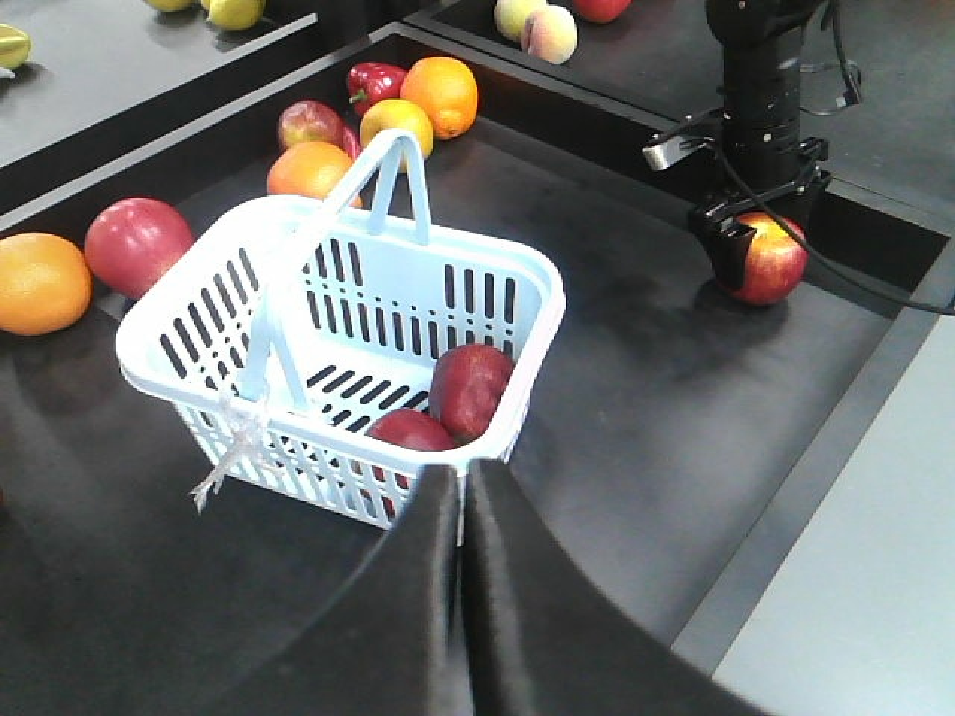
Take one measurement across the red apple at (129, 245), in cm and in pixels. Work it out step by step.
Actual size ≈ 9.3 cm
Endpoints: (99, 277), (170, 204)
Size in pixels = √((170 - 99)² + (277 - 204)²) = 102 px
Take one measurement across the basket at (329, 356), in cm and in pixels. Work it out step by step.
Actual size ≈ 26.6 cm
Endpoints: (193, 434), (522, 246)
Size in pixels = √((522 - 193)² + (434 - 246)²) = 379 px
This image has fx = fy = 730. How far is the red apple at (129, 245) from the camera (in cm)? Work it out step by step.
Depth = focal length × actual size / size in pixels = 730 × 9.3 / 102 = 66.6 cm
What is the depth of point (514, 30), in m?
1.037
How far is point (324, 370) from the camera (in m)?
0.651
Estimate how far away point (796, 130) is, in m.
0.579
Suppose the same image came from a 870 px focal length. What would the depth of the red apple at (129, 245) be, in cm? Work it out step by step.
Depth = focal length × actual size / size in pixels = 870 × 9.3 / 102 = 79.3 cm
